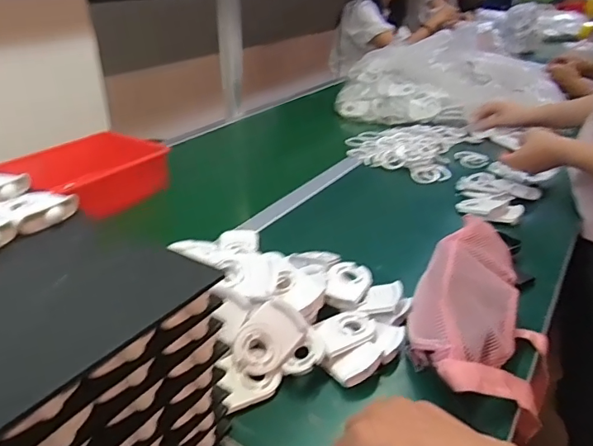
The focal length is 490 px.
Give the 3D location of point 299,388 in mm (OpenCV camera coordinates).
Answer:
(3, 183, 545)

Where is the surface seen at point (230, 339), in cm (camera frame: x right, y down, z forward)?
(-7.3, 12.8, 53.9)

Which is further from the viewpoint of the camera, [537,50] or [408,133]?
[537,50]

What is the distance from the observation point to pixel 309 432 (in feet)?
1.594

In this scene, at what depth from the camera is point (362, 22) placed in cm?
211.4

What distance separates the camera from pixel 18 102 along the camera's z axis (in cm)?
129.9

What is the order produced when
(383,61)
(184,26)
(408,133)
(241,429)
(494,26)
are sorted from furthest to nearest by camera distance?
1. (494,26)
2. (383,61)
3. (184,26)
4. (408,133)
5. (241,429)

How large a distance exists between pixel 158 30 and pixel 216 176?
0.435m

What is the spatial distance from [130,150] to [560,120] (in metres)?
0.913

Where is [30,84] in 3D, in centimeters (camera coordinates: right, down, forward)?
(-72.5, -37.8, 130.5)

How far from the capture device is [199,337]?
0.396 metres

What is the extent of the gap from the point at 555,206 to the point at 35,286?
0.824 meters

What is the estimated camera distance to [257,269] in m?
0.593

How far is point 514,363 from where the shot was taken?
0.573 meters

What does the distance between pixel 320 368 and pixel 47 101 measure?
1.181m

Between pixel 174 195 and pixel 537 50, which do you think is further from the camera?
pixel 537 50

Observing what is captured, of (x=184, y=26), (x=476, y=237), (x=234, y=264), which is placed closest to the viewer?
(x=234, y=264)

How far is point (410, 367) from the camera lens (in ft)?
1.874

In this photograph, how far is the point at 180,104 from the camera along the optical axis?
56.54 inches

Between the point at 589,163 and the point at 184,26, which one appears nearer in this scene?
the point at 589,163

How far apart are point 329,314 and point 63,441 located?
36.9cm

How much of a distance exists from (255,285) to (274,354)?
88 mm

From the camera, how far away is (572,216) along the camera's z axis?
841 mm
